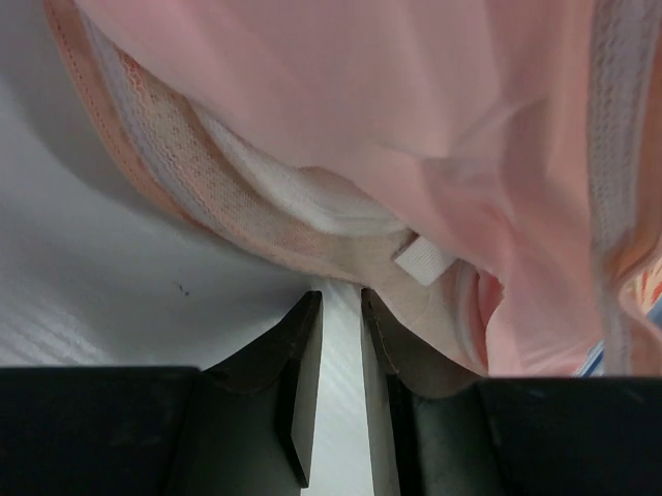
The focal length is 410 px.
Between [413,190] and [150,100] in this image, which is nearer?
[150,100]

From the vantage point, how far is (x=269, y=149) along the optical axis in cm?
10.8

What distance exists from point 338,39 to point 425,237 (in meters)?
0.070

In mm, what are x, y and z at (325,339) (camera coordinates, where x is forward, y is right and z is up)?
(158, -4, -36)

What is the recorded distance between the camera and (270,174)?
0.111 metres

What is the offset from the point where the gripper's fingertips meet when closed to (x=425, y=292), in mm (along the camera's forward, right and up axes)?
(15, 35, 1)

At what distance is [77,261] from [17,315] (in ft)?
0.059

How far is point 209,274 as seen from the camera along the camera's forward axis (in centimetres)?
12.1

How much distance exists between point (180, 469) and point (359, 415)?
0.174 metres

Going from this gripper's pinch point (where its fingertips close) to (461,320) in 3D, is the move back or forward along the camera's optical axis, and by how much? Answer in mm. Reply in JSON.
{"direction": "forward", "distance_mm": 24}

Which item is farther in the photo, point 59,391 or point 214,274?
point 214,274

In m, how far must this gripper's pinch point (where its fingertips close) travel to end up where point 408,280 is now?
0.029

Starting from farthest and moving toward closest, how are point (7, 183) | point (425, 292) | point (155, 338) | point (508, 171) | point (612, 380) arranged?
1. point (425, 292)
2. point (508, 171)
3. point (155, 338)
4. point (7, 183)
5. point (612, 380)

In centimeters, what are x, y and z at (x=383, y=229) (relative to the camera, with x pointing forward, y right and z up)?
(14.1, 1.6, 0.7)

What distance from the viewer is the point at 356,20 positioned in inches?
4.06

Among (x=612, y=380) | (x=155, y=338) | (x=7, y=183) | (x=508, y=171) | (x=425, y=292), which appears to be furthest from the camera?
(x=425, y=292)

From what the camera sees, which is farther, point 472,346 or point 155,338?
point 472,346

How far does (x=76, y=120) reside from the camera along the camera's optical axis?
8.9 cm

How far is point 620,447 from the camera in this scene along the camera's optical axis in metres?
0.030

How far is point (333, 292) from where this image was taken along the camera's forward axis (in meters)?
0.152

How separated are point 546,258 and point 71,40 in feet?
0.515

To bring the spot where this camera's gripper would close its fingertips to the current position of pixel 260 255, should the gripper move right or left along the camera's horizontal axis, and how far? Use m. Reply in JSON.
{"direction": "left", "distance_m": 0.024}

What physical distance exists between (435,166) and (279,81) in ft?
0.196

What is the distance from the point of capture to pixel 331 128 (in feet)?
0.379

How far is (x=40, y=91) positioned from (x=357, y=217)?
0.087m

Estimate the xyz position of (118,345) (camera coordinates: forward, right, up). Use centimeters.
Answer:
(11.3, -6.1, -2.7)

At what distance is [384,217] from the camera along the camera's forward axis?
0.450 feet
